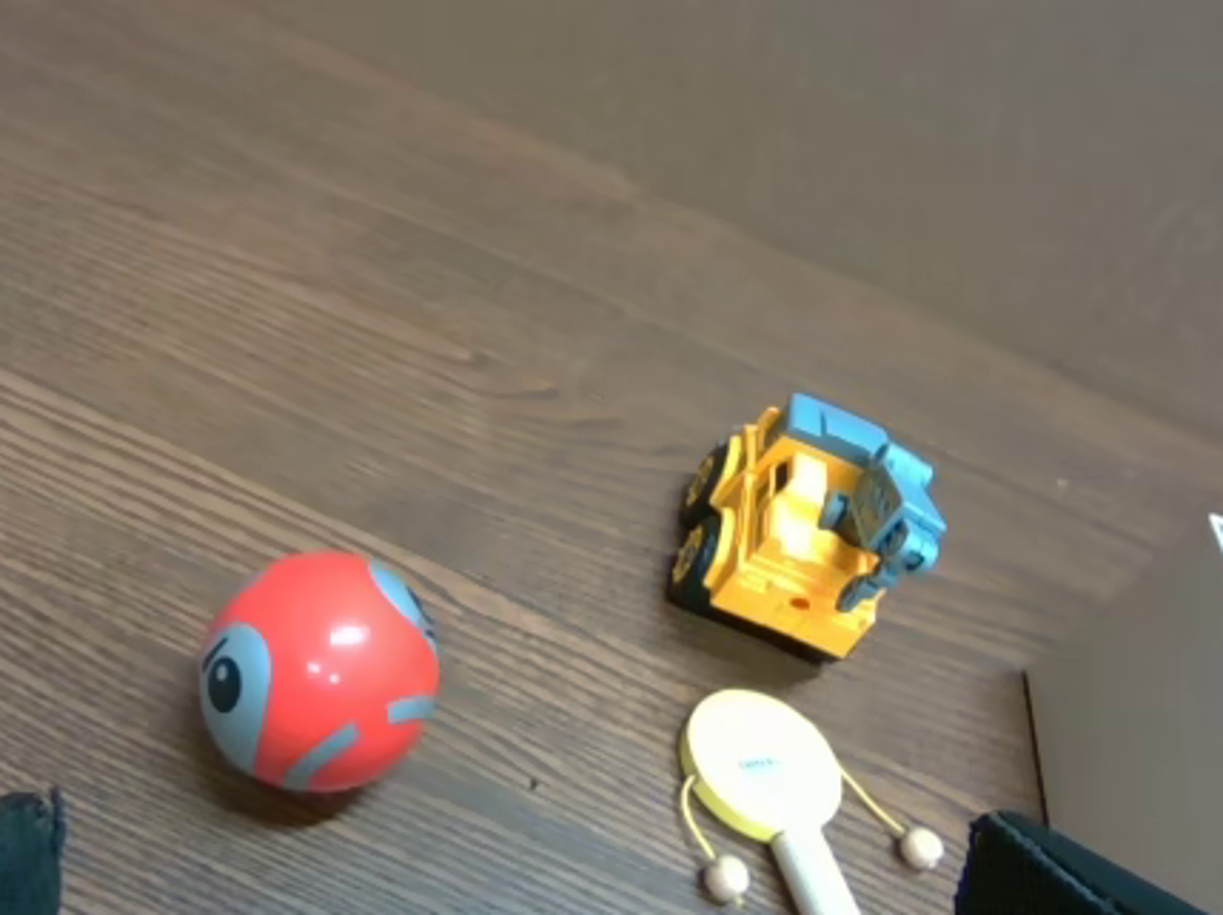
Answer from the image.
Q: Would pulling the red ball to the left bring it closer to the centre of the photo?
A: no
Q: Slicing the image top to bottom at a point between the red ball and the yellow toy truck, would the yellow toy truck be in the left or right half?
A: right
Q: Within the frame, could more equal-width items be lined up side by side to the right of the yellow toy truck than to its left?
A: no
Q: Scanning this photo from bottom to top, which do you reach first, the red ball or the yellow toy truck?
A: the red ball
